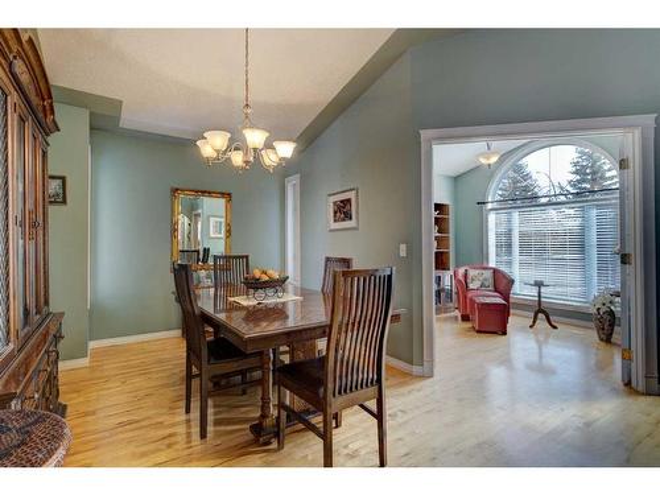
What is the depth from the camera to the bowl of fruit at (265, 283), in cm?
229.5
